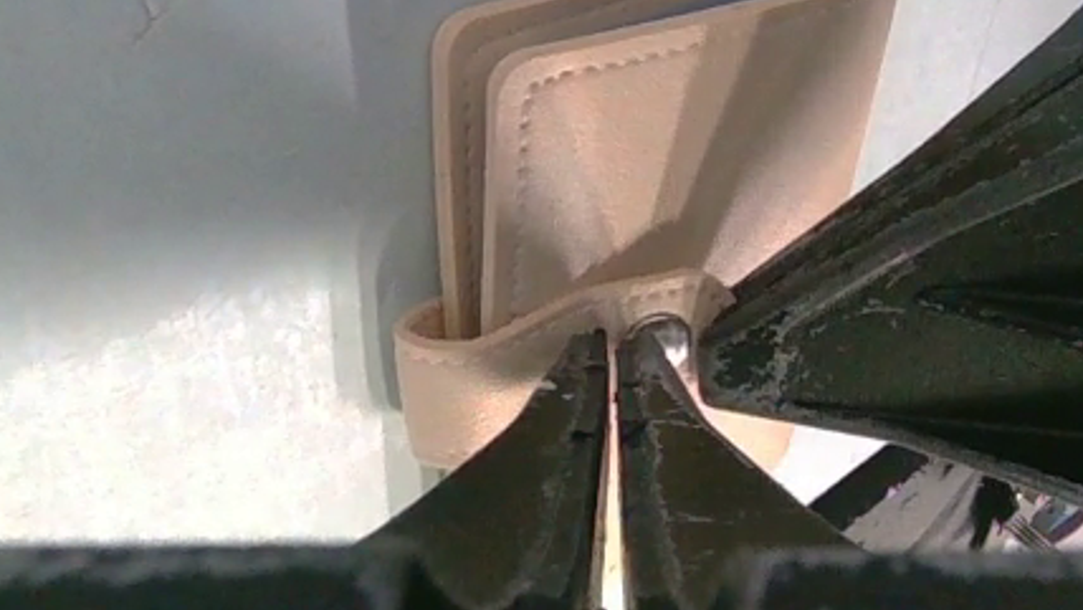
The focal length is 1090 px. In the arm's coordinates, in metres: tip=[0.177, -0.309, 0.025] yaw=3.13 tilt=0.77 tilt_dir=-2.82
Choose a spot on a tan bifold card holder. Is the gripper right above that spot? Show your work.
Tan bifold card holder: at (654, 92)
Spot straight below the gripper: (517, 292)
Error right in the picture ≈ 0.015 m
Error up in the picture ≈ 0.033 m
Picture right, in the arm's axes = (cos(yaw), sin(yaw)) = (cos(3.13), sin(3.13)) = (-1.000, 0.012)
Picture up, in the arm's axes = (-sin(yaw), cos(yaw)) = (-0.012, -1.000)
Move = error right × picture right + error up × picture up = 0.015 × (-1.000, 0.012) + 0.033 × (-0.012, -1.000) = (-0.015, -0.033) m
Goal = tip + move = (0.177, -0.309) + (-0.015, -0.033) = (0.162, -0.342) m
Length of the move = √((-0.015)² + (-0.033)²) = 0.036 m
Lined up (within 0.02 m)? 0.036 ≥ 0.02, so no
